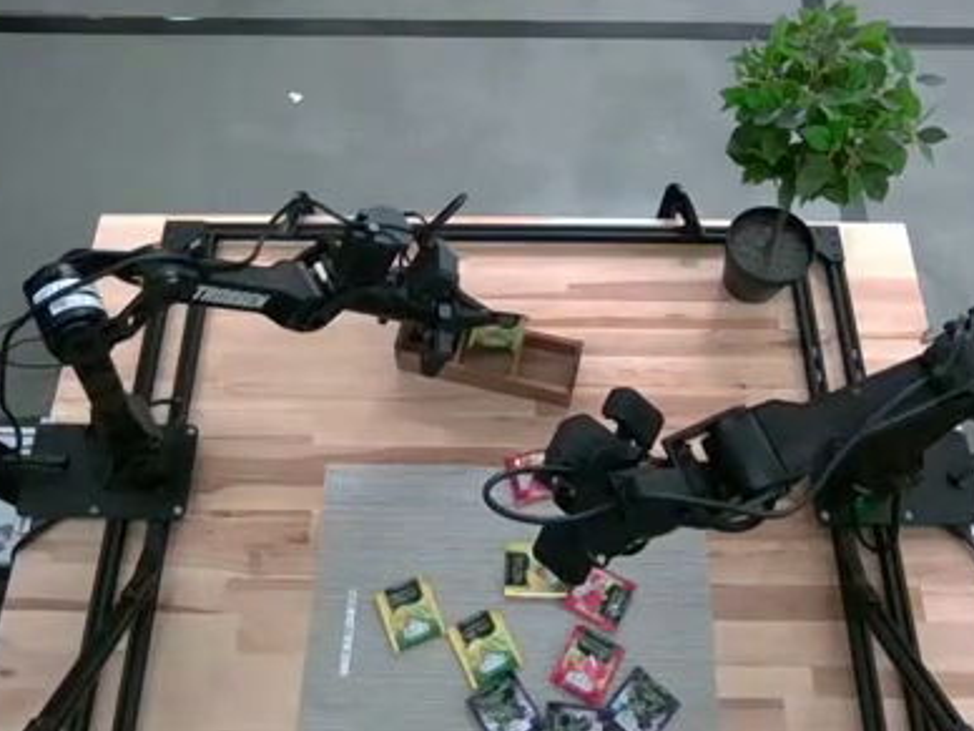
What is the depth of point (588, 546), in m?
0.713
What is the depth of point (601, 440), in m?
0.695
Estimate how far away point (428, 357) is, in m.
0.921
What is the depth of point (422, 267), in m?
0.927
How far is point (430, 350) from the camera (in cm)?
91.5
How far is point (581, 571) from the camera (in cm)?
70.6
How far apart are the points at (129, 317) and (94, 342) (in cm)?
3.7
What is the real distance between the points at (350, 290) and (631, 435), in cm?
34.4
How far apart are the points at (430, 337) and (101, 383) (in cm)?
34.7
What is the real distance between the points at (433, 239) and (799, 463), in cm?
49.9
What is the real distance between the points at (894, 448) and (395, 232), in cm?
58.7
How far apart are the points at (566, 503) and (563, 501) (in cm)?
0.4
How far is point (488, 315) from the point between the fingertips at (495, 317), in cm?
1.8
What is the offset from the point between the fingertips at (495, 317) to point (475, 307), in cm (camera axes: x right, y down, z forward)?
-2.5, -1.2, -1.5
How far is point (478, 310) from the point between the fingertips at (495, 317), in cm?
3.2
